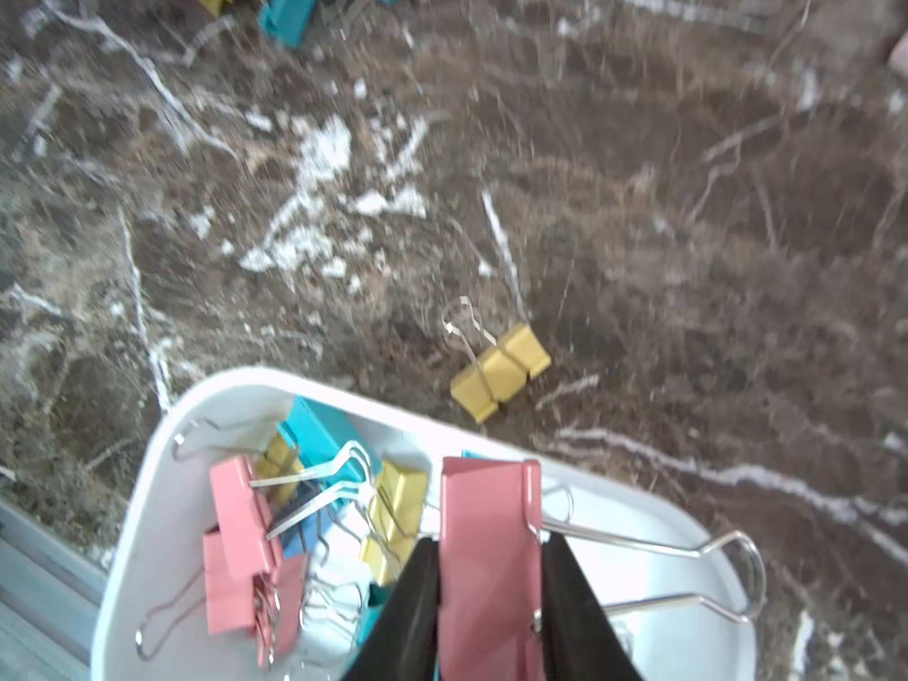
[INFO] the yellow clip at pixel (400,483) distance from lens: 19.0 centimetres
[INFO] the teal clip at pixel (282,26) distance from lens: 23.3 centimetres
[INFO] the pink clip at pixel (252,554) distance from lens: 17.4 centimetres
[INFO] object width the pink clip at pixel (252,554): 2.6 centimetres
[INFO] distance from the pink clip at pixel (252,554) to the yellow clip at pixel (400,483): 7.0 centimetres
